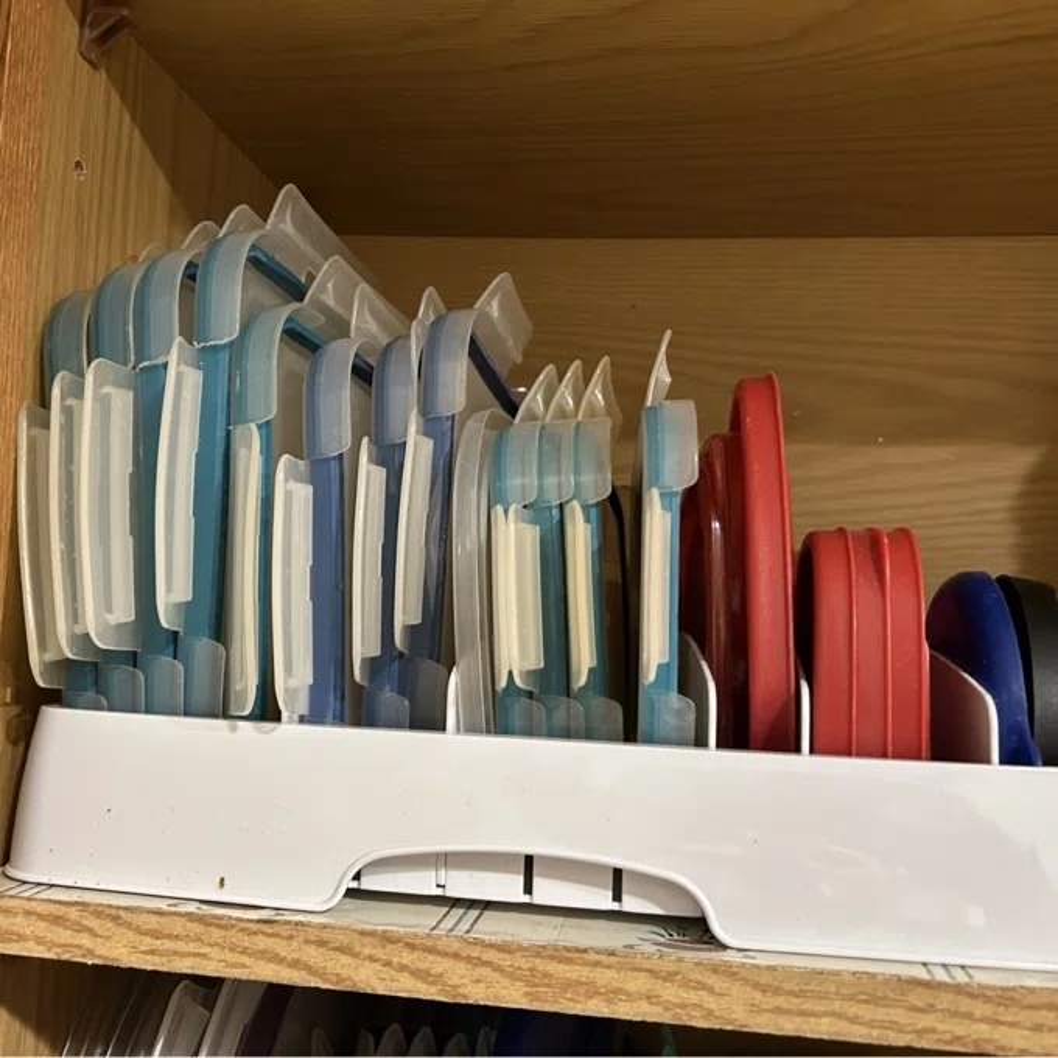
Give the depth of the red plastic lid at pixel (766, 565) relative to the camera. 665 mm
